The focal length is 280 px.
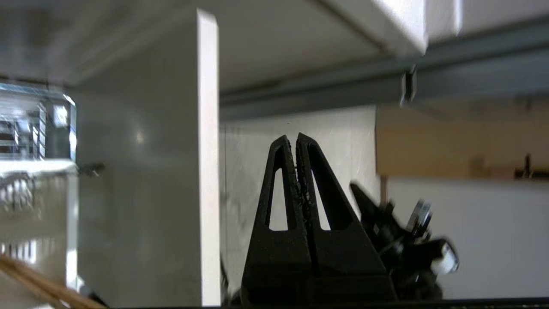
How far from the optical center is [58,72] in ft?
1.718

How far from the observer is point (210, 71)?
0.230 m

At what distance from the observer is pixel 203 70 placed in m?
0.226
